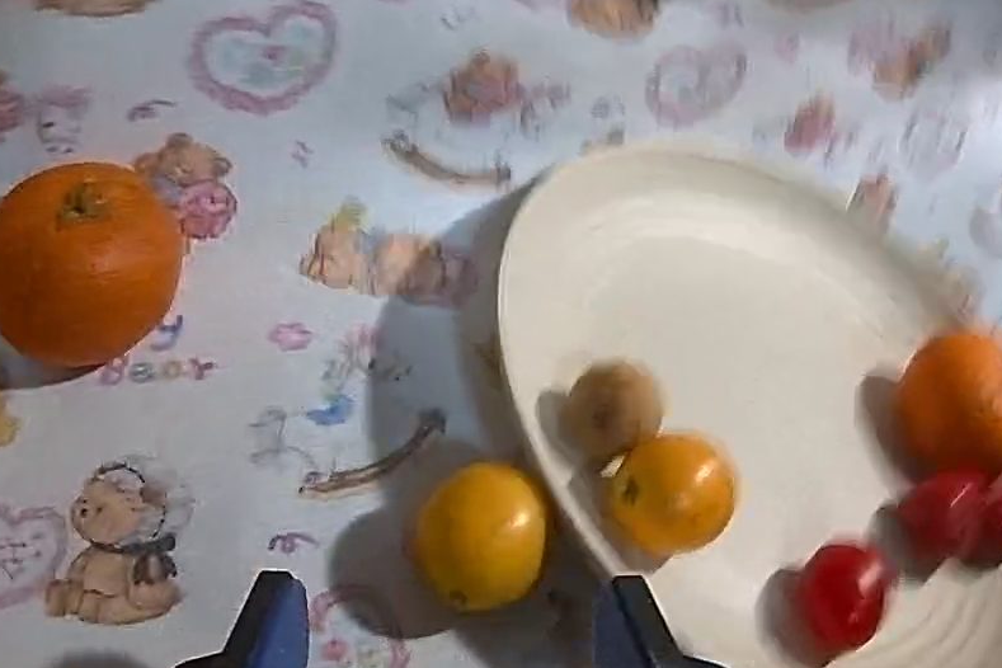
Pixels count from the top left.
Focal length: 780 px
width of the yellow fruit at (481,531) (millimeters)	29
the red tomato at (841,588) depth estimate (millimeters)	164
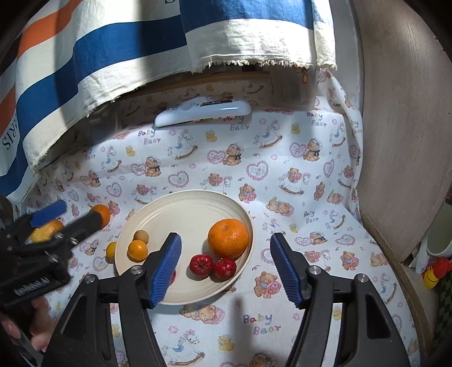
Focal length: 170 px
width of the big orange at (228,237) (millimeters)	47
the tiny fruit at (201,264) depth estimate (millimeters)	180
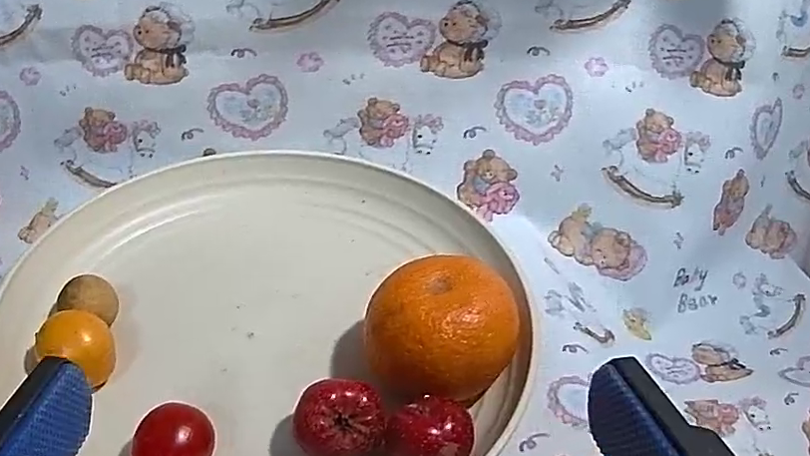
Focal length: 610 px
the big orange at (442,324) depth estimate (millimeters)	176
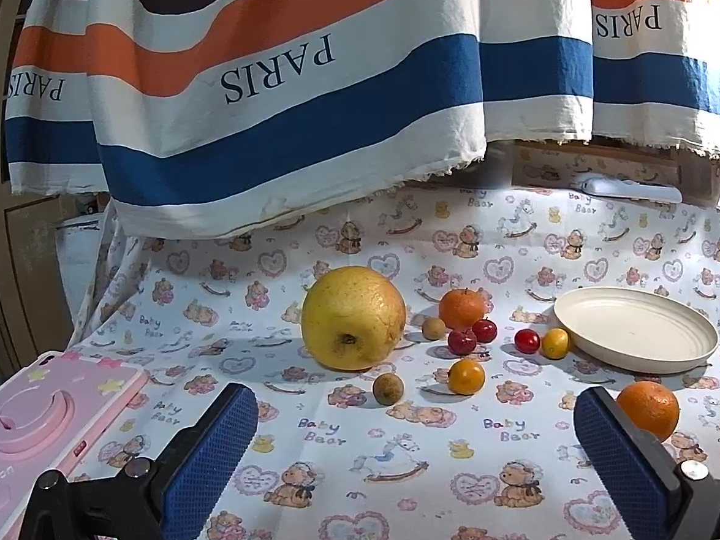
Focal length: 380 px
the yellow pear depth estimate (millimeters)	286
